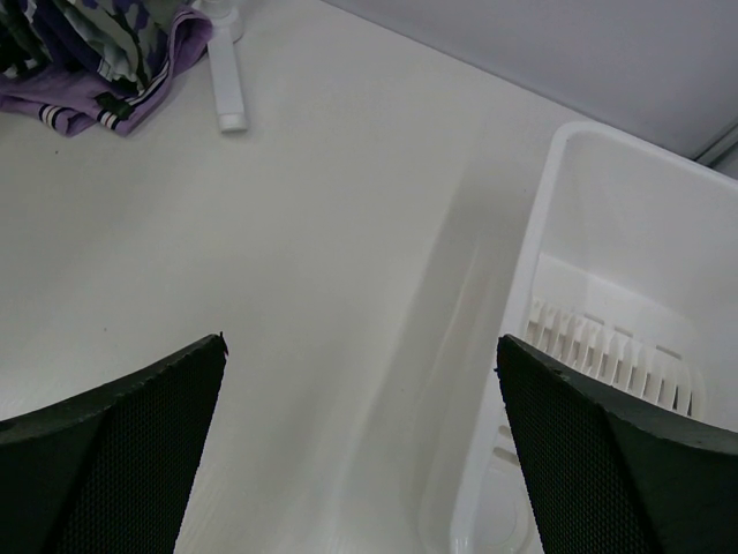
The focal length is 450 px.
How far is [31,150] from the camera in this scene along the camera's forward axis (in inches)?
17.42

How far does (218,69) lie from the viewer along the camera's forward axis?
50.8 centimetres

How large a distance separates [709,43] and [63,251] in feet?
2.395

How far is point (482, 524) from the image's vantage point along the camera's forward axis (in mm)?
346

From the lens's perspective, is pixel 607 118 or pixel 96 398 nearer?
pixel 96 398

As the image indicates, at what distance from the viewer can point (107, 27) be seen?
1.374ft

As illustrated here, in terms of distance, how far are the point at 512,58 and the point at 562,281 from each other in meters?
0.350

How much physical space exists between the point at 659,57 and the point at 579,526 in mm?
649

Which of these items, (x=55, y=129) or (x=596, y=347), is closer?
(x=596, y=347)

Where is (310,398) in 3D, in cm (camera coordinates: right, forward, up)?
(-4.9, 38.2, -10.0)

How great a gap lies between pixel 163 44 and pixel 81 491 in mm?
554

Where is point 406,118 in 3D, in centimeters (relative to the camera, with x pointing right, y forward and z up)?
(4.6, 55.3, 19.9)

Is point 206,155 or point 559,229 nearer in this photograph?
point 559,229

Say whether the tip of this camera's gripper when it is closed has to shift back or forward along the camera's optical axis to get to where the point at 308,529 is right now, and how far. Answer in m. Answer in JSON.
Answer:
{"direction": "forward", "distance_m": 0.189}

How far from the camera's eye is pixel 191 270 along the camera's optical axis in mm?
415

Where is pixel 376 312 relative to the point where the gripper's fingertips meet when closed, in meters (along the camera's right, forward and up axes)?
(0.011, 0.279, -0.009)

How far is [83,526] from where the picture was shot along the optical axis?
0.076 metres

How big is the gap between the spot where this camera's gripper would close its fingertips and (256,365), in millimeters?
260

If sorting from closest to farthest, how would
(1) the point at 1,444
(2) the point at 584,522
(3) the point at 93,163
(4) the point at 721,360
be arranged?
1. (1) the point at 1,444
2. (2) the point at 584,522
3. (4) the point at 721,360
4. (3) the point at 93,163

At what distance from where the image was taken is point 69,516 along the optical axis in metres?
0.072

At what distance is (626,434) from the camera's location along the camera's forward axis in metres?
0.076

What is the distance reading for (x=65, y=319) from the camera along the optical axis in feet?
1.235

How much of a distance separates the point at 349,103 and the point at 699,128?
47.5 cm

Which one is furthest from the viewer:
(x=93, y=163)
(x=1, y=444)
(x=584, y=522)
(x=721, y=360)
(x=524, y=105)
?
(x=524, y=105)

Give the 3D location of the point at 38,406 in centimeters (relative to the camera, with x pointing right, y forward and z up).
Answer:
(-25.5, 34.4, -9.7)

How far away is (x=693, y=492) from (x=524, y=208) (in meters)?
0.491

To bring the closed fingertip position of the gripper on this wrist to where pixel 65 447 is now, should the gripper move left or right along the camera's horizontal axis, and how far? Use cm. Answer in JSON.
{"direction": "left", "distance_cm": 4.5}
